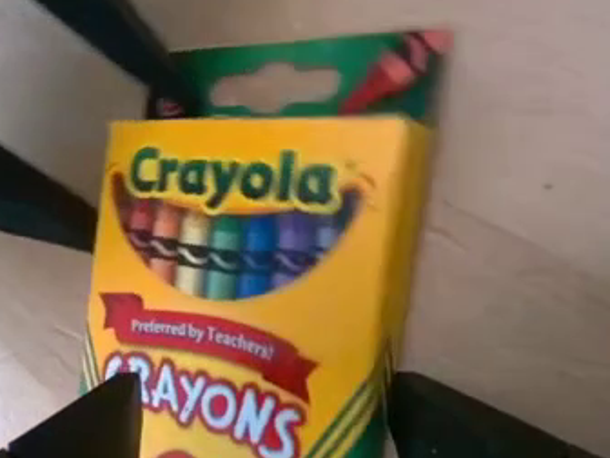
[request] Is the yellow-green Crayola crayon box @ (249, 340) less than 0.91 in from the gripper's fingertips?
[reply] yep
